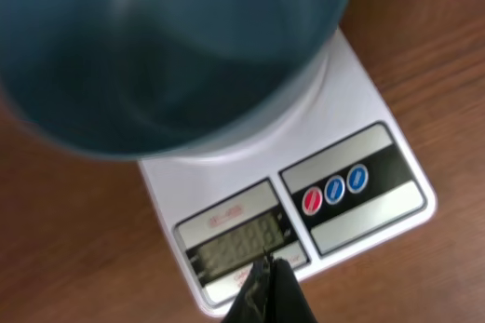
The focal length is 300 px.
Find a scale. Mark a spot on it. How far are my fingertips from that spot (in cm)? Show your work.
Where the fingertips would meet: pixel (274, 274), depth ≈ 9.5 cm
Scale: pixel (309, 192), depth ≈ 17.6 cm
Forward = object depth − fingertip depth = 17.6 − 9.5 = 8.1 cm
Right of the fingertips ≈ 1.9 cm
Down from the fingertips ≈ -2.0 cm
Distance = √(forward² + right² + down²) = √(8.1² + 1.9² + (-2.0)²) = 8.6 cm
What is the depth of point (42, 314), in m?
0.218
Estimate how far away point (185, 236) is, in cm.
18.6
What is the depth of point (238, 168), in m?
0.184
